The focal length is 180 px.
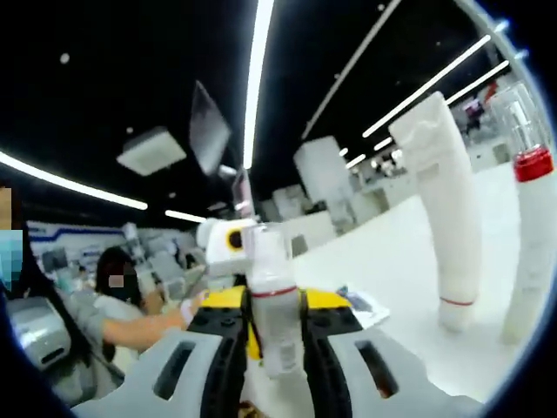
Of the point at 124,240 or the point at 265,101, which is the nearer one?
the point at 265,101

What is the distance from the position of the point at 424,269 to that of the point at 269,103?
3.305 meters

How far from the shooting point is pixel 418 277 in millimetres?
190

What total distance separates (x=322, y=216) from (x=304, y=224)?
237mm

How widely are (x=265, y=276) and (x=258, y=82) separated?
2.458 metres

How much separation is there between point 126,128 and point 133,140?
0.851ft

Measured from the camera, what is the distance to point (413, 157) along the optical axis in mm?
105

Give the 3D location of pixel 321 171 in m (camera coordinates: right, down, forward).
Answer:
(1.091, -0.909, 4.308)

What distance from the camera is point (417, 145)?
3.86 inches

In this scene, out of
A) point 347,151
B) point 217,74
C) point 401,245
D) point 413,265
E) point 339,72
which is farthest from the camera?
point 347,151

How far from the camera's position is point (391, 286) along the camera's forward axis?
21.0 centimetres

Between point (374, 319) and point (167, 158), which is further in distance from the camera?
point (167, 158)

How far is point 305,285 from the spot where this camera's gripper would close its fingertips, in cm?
26.1

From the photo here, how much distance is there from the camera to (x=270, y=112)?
10.305ft

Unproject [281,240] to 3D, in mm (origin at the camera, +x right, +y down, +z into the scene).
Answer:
(3, 18, 102)

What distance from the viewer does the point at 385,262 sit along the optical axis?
11.49 inches

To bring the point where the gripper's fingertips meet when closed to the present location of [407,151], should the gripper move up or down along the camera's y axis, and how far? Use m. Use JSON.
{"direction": "up", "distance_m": 0.099}

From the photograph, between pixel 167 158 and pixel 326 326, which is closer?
pixel 326 326

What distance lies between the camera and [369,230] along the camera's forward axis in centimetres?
56.0

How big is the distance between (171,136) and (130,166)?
3.100 ft

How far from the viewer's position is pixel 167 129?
2.224 meters

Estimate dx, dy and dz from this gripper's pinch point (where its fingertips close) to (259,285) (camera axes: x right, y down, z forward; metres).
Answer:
(-0.020, -0.013, -0.031)

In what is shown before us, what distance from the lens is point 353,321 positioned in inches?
2.63

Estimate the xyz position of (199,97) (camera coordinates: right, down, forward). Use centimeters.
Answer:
(-36.3, -52.6, 71.0)

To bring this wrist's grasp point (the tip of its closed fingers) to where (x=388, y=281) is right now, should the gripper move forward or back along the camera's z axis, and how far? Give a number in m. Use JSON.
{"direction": "forward", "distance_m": 0.099}

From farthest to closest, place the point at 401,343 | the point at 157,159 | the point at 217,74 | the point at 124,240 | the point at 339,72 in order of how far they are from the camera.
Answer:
1. the point at 124,240
2. the point at 157,159
3. the point at 339,72
4. the point at 217,74
5. the point at 401,343

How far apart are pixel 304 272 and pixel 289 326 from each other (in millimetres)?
373
